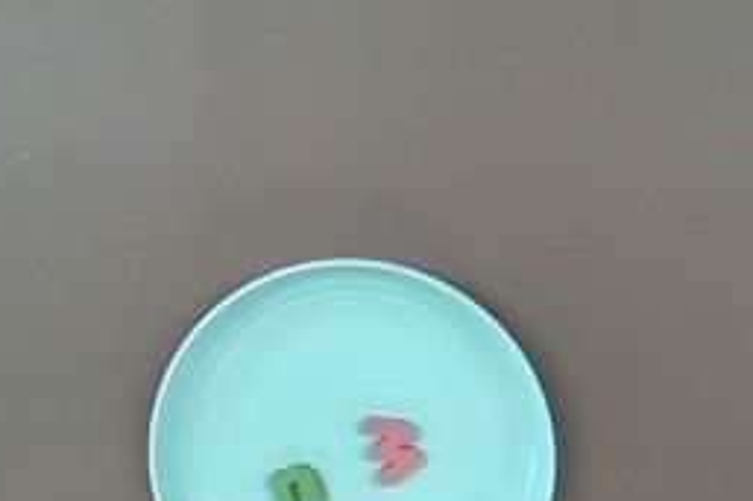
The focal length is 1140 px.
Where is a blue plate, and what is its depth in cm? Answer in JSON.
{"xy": [320, 347], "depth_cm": 55.9}
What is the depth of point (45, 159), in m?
0.555
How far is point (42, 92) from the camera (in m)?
0.549
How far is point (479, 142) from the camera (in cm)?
54.3
